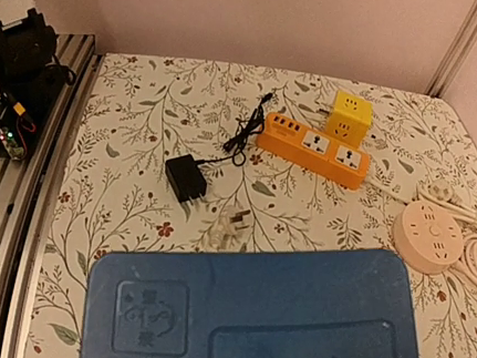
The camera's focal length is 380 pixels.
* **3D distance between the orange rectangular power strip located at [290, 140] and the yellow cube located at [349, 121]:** 9.6 centimeters
